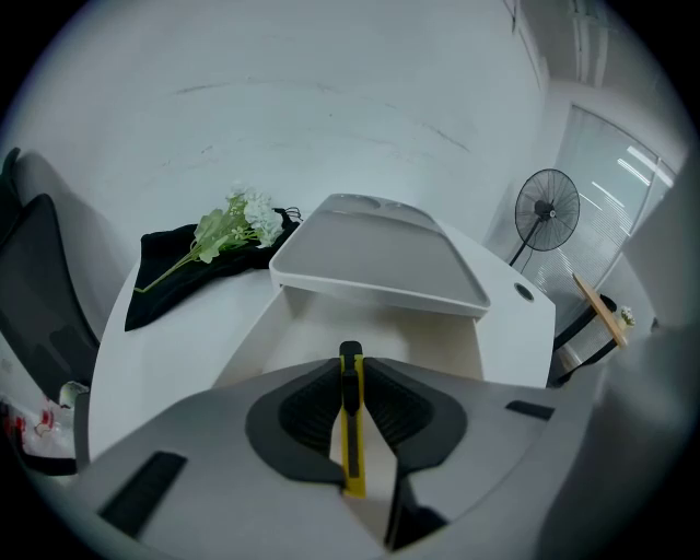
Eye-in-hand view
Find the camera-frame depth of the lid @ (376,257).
156 millimeters
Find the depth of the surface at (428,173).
551 millimeters
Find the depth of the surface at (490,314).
238 millimeters
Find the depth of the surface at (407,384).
65 millimeters
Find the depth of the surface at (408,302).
121 millimeters
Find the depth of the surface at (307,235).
174 millimeters
